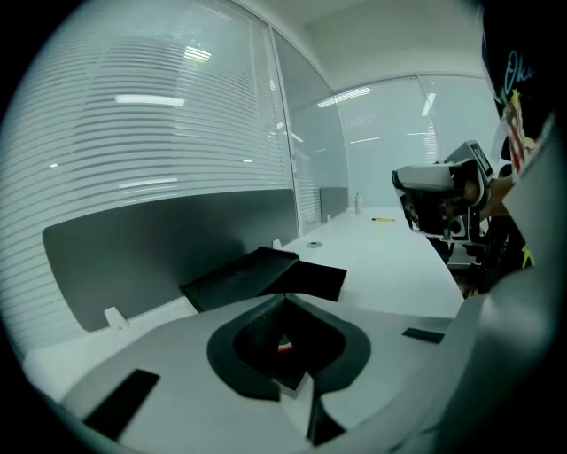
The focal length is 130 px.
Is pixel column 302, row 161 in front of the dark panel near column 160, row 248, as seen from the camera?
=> No.
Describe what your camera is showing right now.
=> A wide, round view shows a long white table with black, flat, tray-like items on it, a grey divider and glass walls with blinds behind, and a person next to a bulky device on the right.
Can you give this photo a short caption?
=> A fisheye view of a white desk beside glass partitions with blinds, with a person and some equipment at the right.
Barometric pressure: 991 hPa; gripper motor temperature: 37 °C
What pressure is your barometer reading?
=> 991 hPa
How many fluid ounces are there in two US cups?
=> 16 fluid ounces
